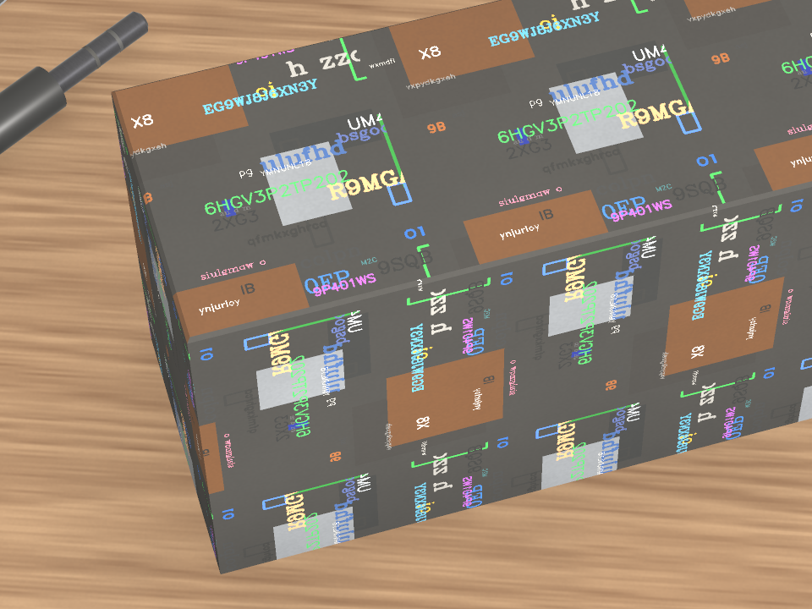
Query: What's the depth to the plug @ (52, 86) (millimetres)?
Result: Approx. 674 mm
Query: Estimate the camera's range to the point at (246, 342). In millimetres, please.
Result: Approx. 540 mm
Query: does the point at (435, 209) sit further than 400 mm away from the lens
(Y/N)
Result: Y
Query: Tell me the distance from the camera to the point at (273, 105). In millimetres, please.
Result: Approx. 566 mm
